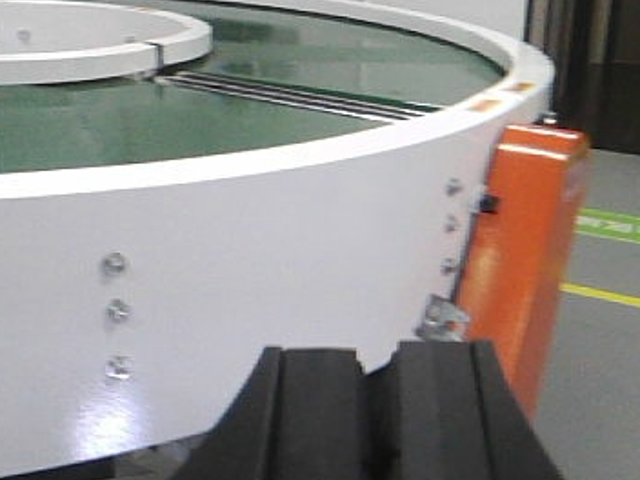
### distance from camera to the spot at pixel (422, 395), in meters? Use a full sentence.
The photo places the spot at pixel (422, 395) at a depth of 0.107 m.

### the spot at pixel (524, 368) vs the spot at pixel (386, 397), which is further away
Use a full sentence.
In this photo, of the spot at pixel (524, 368) and the spot at pixel (386, 397), the more distant one is the spot at pixel (524, 368).

### Camera-to-spot at pixel (150, 237) range, in meters? Use a full sentence.
The spot at pixel (150, 237) lies at roughly 0.719 m from the camera.

### Estimate the distance from the camera to the spot at pixel (359, 140). In meters, please. Use a full sentence.
The camera is separated from the spot at pixel (359, 140) by 0.841 m.

### camera to the spot at pixel (299, 184) distance pls
In meters, please. Use a full sentence.
The distance from the camera to the spot at pixel (299, 184) is 0.767 m.

